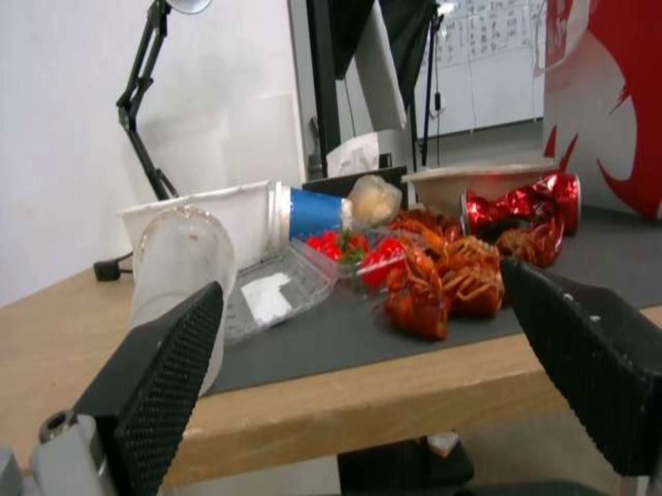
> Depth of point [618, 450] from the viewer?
Its depth is about 0.074 meters.
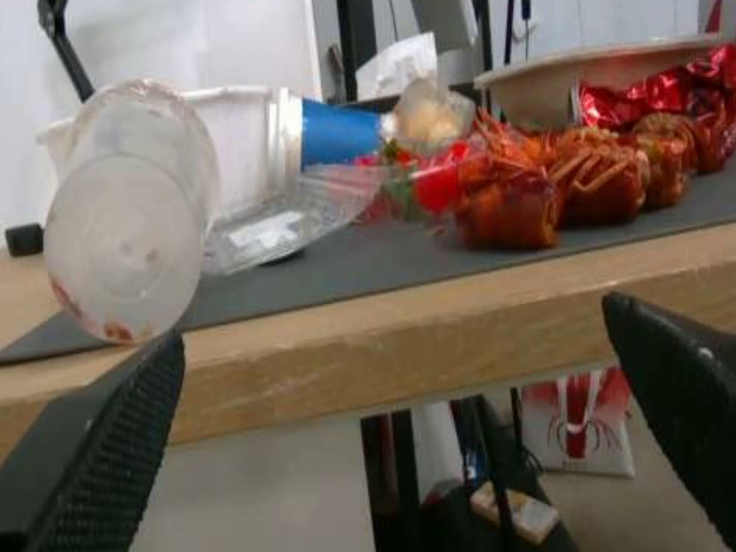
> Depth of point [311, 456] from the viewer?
Its depth is about 0.891 meters.
